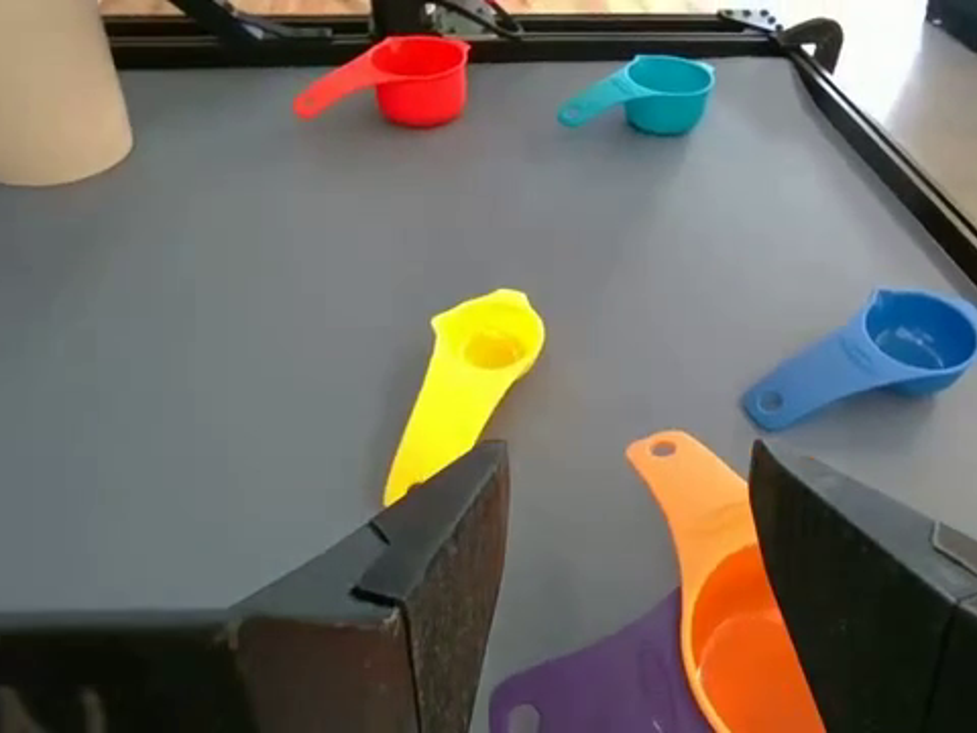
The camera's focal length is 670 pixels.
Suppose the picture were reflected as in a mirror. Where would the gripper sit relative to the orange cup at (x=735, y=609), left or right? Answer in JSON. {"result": "right"}
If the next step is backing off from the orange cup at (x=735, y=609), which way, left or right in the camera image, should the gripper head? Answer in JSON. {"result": "left"}
